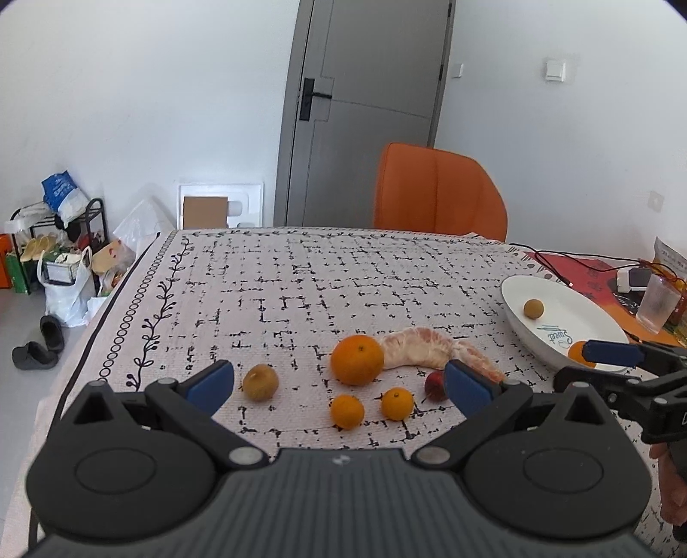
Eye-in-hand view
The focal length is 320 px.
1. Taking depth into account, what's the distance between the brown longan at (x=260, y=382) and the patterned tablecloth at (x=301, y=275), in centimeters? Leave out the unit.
19.7
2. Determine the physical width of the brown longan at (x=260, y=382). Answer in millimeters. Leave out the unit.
25
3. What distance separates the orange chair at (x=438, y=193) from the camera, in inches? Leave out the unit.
34.7
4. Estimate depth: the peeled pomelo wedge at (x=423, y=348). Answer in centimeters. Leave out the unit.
28.1
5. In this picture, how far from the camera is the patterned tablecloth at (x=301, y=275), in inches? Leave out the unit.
15.4
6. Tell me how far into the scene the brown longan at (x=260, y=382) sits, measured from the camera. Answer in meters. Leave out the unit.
0.213
